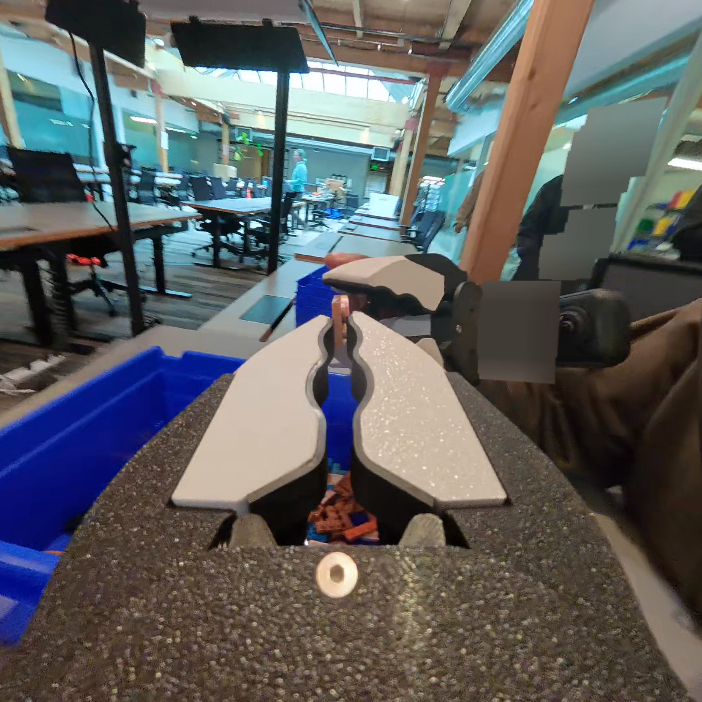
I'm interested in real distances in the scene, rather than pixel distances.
| the point at (x=259, y=511) distance from the point at (x=427, y=424) | 4.0 cm |
| the point at (x=390, y=640) distance from the point at (x=197, y=282) | 402.9 cm |
| the point at (x=693, y=520) distance from the point at (x=404, y=239) | 461.9 cm |
| farther object (the point at (x=404, y=239) | the point at (x=693, y=520)) | the point at (x=404, y=239) |
| sensor-to-point at (x=317, y=6) distance | 481.5 cm |
| the point at (x=427, y=424) camera range | 8.0 cm |
| the point at (x=259, y=511) distance to camera | 6.5 cm |
| the point at (x=390, y=640) depth value | 4.5 cm |
